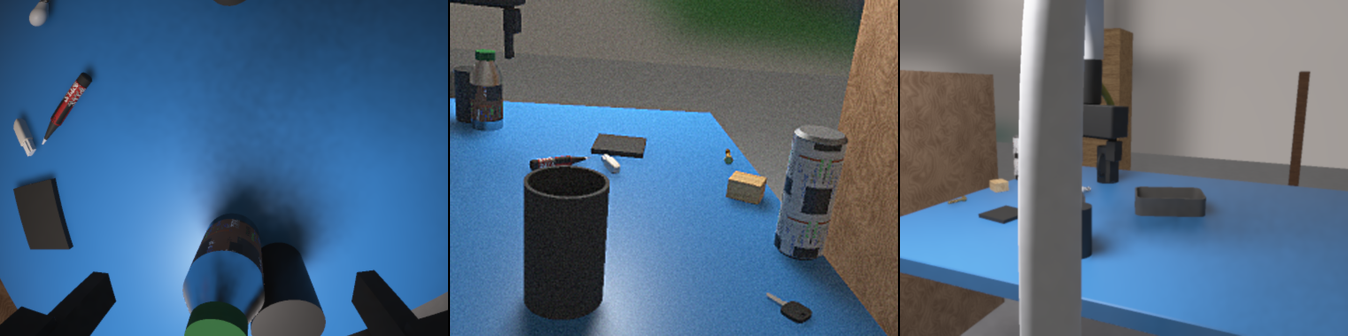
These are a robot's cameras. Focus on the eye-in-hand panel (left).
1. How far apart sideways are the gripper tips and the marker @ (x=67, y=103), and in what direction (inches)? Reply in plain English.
Centering the tool tip on the marker @ (x=67, y=103) calls for a sideways translation of 6.3 inches left.
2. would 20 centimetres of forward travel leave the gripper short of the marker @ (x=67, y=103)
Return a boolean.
false
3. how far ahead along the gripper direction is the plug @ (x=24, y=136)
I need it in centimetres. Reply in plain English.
Looking down the gripper's axis, the fingertips are behind the plug @ (x=24, y=136) by 10.6 centimetres.
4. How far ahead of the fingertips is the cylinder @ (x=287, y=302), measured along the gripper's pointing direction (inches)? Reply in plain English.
The remaining forward travel before the fingers are even with the cylinder @ (x=287, y=302) is 1.4 inches.
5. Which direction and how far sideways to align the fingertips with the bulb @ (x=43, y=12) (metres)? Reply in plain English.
The off-center distance of the bulb @ (x=43, y=12) from the gripper centerline is 0.213 metres left.
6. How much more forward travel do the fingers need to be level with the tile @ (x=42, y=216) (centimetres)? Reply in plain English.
The along-axis distance from the fingertips to the tile @ (x=42, y=216) works out to 11.4 centimetres.
